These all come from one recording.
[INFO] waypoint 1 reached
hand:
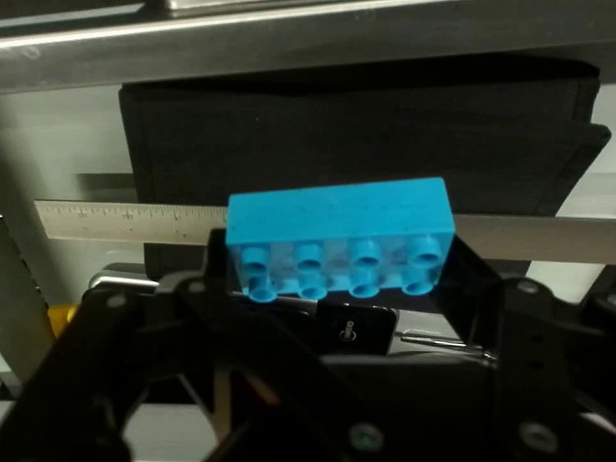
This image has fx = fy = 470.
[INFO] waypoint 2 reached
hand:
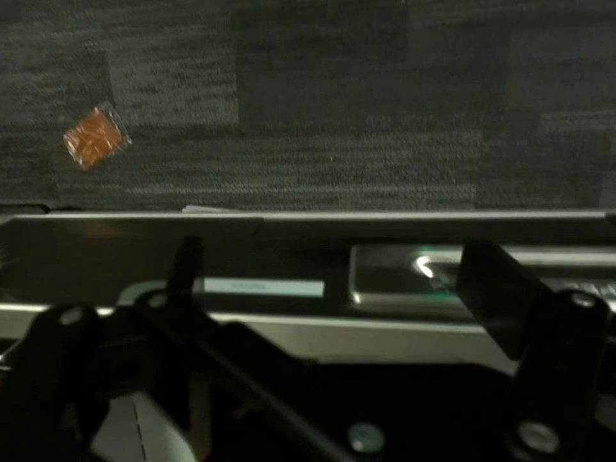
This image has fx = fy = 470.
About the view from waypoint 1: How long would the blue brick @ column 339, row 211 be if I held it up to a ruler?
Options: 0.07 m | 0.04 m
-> 0.07 m
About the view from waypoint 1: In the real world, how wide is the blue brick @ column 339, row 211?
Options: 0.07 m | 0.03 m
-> 0.03 m
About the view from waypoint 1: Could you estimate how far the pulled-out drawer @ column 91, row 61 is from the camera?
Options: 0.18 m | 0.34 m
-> 0.18 m
